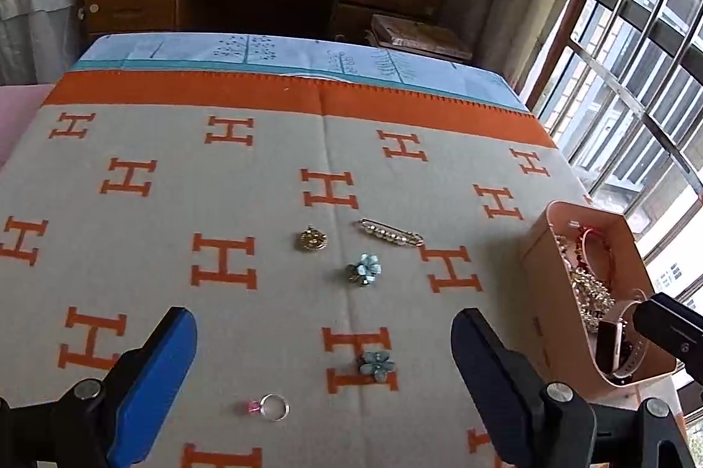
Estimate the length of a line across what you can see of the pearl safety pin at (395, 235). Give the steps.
Actual span ≈ 5.5 cm
Edges: (356, 224), (423, 244)
Apparent span = √((423 - 356)² + (244 - 224)²) = 70 px
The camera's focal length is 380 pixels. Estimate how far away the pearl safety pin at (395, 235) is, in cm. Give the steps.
Distance = focal length × actual span / apparent span = 380 × 5.5 / 70 = 29.9 cm
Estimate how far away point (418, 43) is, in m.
0.857
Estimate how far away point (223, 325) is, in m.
0.229
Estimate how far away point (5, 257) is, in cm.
22.1
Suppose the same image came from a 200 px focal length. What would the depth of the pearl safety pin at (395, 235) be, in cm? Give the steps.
Distance = focal length × actual span / apparent span = 200 × 5.5 / 70 = 15.7 cm
